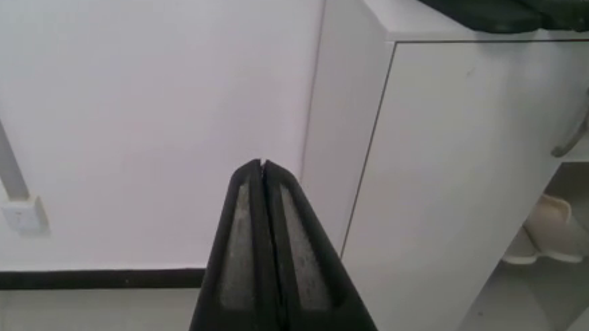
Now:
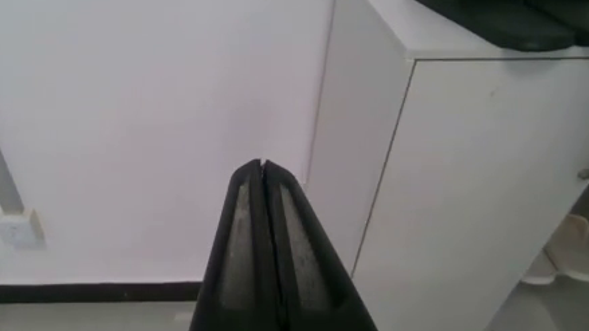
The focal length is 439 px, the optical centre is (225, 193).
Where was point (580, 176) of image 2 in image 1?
[552, 154]
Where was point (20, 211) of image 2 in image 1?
[26, 197]
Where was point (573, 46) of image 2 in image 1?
[540, 29]
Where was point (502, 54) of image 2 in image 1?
[476, 36]
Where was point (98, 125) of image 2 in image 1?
[101, 113]
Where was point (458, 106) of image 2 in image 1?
[437, 86]
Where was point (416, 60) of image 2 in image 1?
[396, 43]
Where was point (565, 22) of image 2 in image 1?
[533, 7]
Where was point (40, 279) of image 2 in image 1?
[44, 265]
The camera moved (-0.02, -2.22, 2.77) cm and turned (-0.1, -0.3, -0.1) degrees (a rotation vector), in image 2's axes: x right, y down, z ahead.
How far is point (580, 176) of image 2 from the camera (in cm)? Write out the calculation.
In image 1: (552, 154)
Lens distortion: too large to triangulate
Estimated depth ≈ 38.6 cm
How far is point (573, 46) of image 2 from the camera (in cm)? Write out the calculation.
In image 1: (540, 29)
Lens distortion: too large to triangulate
Estimated depth ≈ 30.0 cm
